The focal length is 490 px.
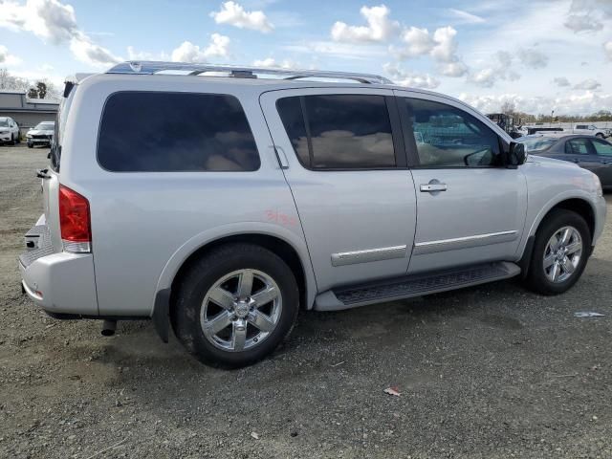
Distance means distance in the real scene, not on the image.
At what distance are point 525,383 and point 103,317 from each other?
8.75ft

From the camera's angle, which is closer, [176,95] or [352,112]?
[176,95]

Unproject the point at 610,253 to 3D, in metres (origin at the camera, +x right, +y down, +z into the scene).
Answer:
(3.93, 0.31, 6.33)

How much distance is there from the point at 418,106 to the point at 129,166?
227 centimetres

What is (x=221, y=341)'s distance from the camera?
10.7 feet

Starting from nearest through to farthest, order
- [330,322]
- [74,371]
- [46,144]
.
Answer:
[74,371], [330,322], [46,144]

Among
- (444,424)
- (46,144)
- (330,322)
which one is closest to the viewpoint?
(444,424)

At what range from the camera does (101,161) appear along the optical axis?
9.30 feet

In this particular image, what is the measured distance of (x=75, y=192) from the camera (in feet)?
8.98

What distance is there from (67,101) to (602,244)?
682cm

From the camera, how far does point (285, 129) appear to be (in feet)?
11.0

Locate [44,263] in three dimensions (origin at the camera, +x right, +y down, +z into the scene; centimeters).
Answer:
(-151, 20, 283)

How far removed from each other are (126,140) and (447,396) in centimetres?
247

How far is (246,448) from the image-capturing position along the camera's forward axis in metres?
2.53

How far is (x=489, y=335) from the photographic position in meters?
3.86

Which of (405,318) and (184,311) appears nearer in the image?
(184,311)

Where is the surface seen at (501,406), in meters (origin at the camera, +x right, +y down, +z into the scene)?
(1.15, 1.04, 2.88)

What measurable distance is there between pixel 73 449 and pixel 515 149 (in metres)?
3.86

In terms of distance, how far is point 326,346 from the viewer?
3.66m

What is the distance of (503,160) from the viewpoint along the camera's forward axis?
422 centimetres

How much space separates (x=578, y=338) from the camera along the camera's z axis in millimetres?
3795

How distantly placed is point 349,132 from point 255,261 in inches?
47.1
